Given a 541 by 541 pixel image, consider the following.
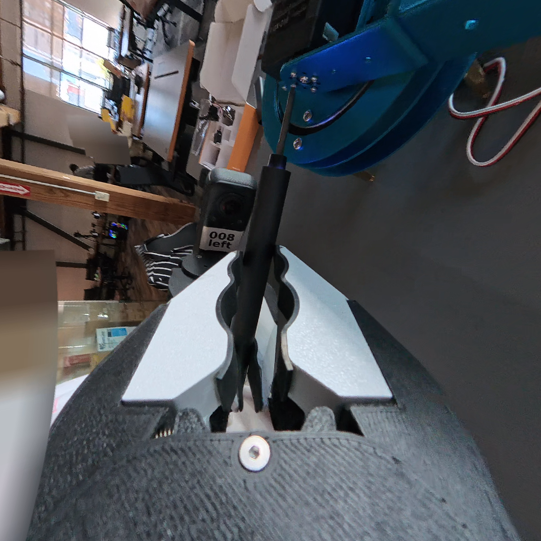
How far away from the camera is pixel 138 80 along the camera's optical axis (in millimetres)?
3119

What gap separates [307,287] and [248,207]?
0.143 metres

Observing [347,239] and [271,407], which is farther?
[347,239]

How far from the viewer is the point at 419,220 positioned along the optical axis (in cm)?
16.8

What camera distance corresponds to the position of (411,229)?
172 mm

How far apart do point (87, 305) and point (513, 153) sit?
13.343 ft

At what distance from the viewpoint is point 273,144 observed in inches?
6.41

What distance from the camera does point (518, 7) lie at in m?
0.067

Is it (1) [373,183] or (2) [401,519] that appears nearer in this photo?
(2) [401,519]

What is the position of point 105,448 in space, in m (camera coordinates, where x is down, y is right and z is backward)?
(0.038, -0.035, -0.053)

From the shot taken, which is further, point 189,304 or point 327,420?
point 189,304

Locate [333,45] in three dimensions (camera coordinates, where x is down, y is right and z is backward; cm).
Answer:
(-8.0, 2.2, -9.4)

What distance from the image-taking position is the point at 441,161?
161mm

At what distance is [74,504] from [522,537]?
0.615 feet

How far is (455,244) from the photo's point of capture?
0.152 meters

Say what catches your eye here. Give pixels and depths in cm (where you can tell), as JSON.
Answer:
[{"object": "dark grey tabletop", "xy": [434, 265], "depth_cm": 16.0}, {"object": "red-and-white cable", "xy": [501, 115]}, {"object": "white cardboard box", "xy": [238, 42]}]

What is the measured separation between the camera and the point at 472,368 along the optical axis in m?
0.142

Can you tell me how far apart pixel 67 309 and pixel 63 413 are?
392.4 cm
